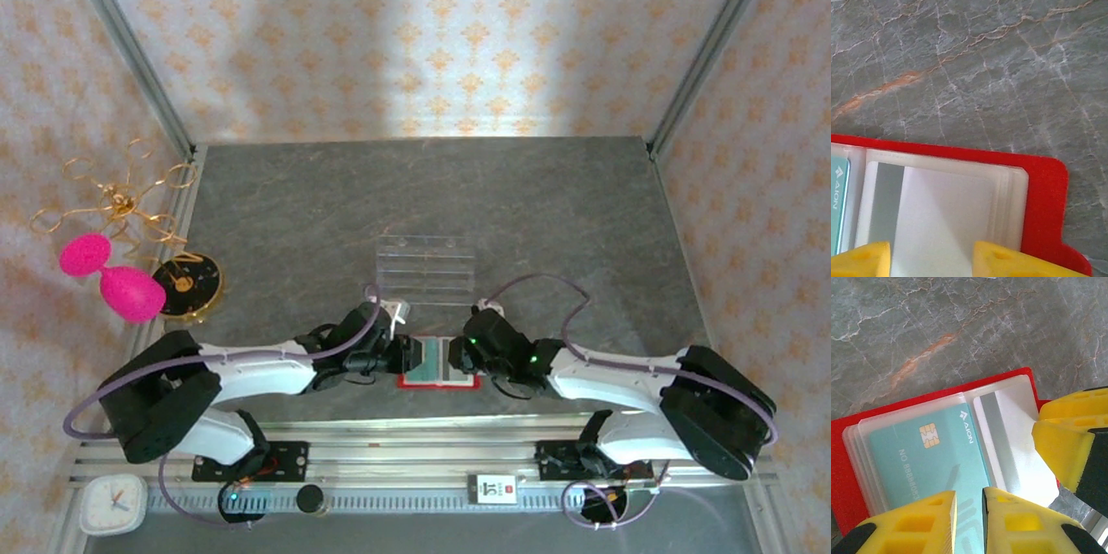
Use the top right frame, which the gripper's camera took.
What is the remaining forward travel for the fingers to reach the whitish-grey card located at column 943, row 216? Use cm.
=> 1.3 centimetres.
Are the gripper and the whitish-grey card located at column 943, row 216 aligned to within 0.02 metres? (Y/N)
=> Y.
